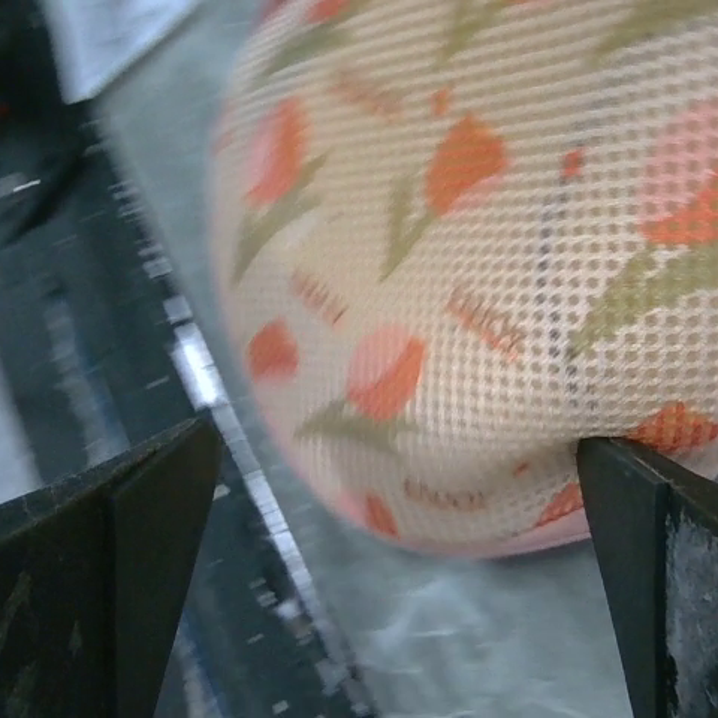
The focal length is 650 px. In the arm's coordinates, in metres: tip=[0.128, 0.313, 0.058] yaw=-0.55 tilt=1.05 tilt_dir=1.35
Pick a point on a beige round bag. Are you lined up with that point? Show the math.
Beige round bag: pixel (579, 208)
Going straight down, the gripper lands at: (401, 437)
Offset right in the picture ≈ 0.044 m
Offset up in the picture ≈ 0.047 m
Picture right, in the arm's axes = (cos(yaw), sin(yaw)) = (cos(-0.55), sin(-0.55)) = (0.853, -0.523)
Picture up, in the arm's axes = (-sin(yaw), cos(yaw)) = (0.523, 0.853)
Move = offset right · picture right + offset up · picture up = 0.044 · (0.853, -0.523) + 0.047 · (0.523, 0.853) = (0.062, 0.017) m
Target = tip + move = (0.128, 0.313) + (0.062, 0.017) = (0.190, 0.330) m
Distance to move = √(0.062² + 0.017²) = 0.064 m
Lined up (within 0.02 m)? 0.064 ≥ 0.02, so no
